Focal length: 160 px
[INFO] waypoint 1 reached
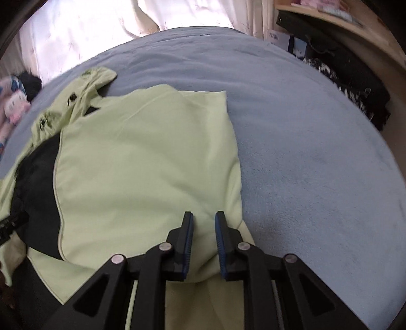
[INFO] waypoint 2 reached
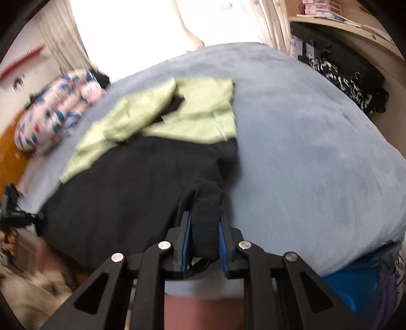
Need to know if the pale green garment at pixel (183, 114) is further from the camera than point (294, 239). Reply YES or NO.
YES.
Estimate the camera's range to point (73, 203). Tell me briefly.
The depth is 30.4 centimetres.
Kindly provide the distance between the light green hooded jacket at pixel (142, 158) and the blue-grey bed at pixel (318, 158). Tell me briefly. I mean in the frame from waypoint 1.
About 18.8 centimetres.
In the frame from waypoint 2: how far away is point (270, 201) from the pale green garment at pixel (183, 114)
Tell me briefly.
Roughly 29.3 centimetres.
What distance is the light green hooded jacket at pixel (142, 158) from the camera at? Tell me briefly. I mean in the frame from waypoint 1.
The light green hooded jacket at pixel (142, 158) sits about 14.1 centimetres away.
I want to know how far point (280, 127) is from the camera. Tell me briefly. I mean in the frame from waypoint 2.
It's 25.9 centimetres away.
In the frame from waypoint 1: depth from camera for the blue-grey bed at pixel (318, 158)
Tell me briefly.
I'd estimate 14.2 centimetres.
